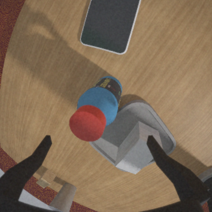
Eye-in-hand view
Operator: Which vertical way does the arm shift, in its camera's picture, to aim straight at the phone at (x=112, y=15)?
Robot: up
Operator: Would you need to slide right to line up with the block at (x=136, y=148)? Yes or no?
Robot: yes
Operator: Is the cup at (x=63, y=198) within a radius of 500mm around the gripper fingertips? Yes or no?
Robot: yes
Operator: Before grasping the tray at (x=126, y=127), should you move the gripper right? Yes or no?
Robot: yes
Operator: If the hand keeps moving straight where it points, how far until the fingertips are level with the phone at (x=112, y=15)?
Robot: 100mm
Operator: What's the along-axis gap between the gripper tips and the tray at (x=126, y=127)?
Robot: 107mm
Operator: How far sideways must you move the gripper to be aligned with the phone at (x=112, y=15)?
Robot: right 19mm
